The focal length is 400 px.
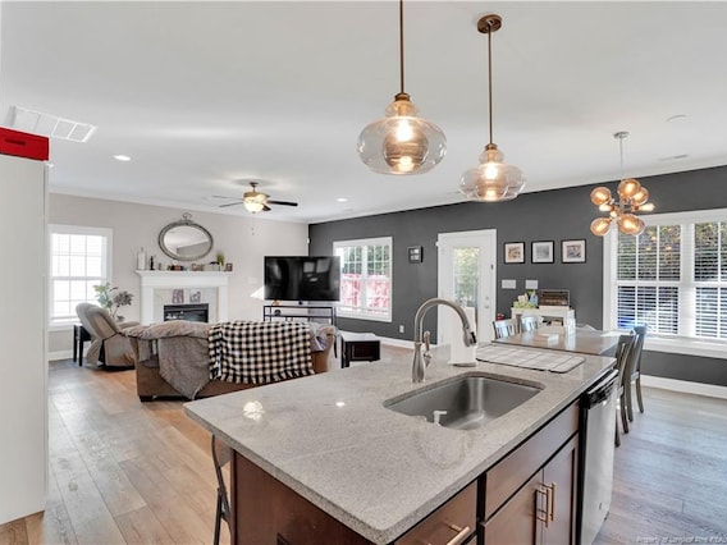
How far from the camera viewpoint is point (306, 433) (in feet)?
3.75

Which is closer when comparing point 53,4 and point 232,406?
point 232,406

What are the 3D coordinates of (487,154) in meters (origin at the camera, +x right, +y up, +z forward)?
(0.71, 0.68, 2.28)

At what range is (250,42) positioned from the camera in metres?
2.20

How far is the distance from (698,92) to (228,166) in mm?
4351

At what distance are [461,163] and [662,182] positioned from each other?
2.40m

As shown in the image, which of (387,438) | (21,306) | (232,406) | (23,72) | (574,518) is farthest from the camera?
(23,72)

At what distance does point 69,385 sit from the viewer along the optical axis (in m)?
4.50

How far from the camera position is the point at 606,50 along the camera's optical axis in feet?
7.34

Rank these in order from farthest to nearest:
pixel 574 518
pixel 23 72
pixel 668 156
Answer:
pixel 668 156 > pixel 23 72 > pixel 574 518

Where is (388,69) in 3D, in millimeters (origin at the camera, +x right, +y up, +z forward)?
(155, 1258, 2464)

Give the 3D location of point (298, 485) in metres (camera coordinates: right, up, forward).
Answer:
(-0.14, -0.47, 0.88)

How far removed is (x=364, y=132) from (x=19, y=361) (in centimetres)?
211

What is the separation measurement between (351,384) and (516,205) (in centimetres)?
496

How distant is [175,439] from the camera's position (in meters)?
3.10

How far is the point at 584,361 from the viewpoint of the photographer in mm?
2121

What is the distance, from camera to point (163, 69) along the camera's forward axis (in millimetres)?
2471

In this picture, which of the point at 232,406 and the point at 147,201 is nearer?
the point at 232,406

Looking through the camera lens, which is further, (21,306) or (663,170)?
(663,170)

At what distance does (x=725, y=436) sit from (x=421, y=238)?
15.3 ft

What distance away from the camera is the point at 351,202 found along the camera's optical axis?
6938mm

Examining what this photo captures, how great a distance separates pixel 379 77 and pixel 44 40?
188cm

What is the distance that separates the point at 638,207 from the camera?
343 cm
